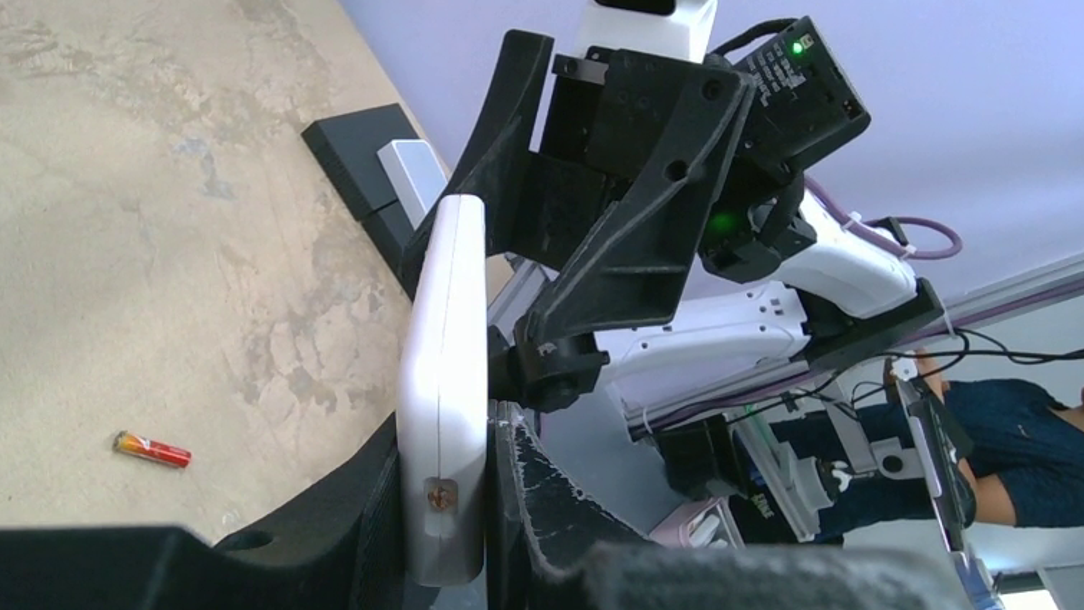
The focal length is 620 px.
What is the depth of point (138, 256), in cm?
41.2
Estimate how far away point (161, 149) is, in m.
0.46
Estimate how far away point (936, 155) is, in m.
0.66
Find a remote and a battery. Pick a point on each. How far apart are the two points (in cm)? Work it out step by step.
Remote: pixel (442, 349), depth ≈ 11.5 cm
Battery: pixel (152, 451), depth ≈ 36.1 cm
Gap in the image plane ≈ 20.6 cm
Depth gap = 36.1 − 11.5 = 24.6 cm
Total distance = √(gap in the image plane² + depth gap²) = √(20.6² + 24.6²) = 32.1 cm
